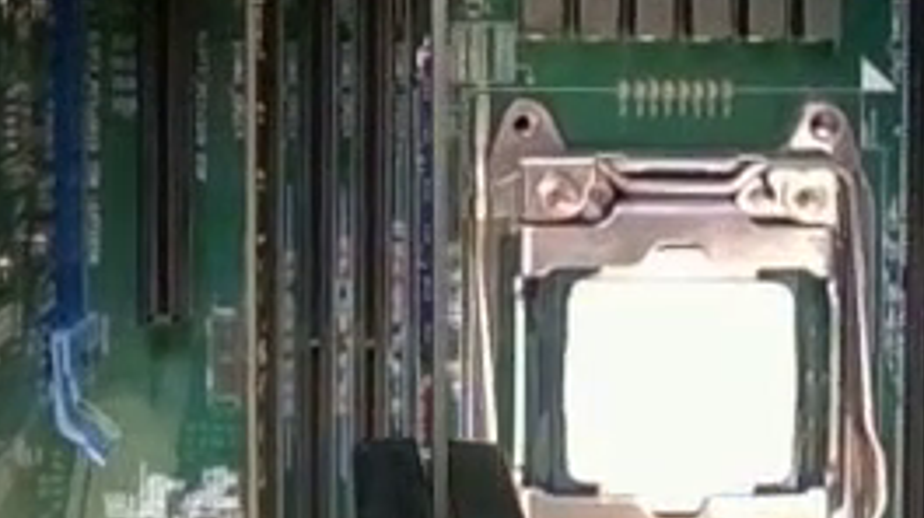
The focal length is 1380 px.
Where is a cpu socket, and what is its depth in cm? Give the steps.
Location: (673, 327)
Endpoints: (484, 353), (873, 339)
Span in the image = sqrt((873 - 484)^2 + (353 - 339)^2) = 389 px
Physical span ≈ 7.2 cm
Depth = focal length * physical span / span in the image = 1380 * 7.2 / 389 = 25.5 cm
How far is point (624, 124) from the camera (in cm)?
26.0
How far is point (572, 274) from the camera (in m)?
0.26
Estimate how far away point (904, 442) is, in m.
0.26
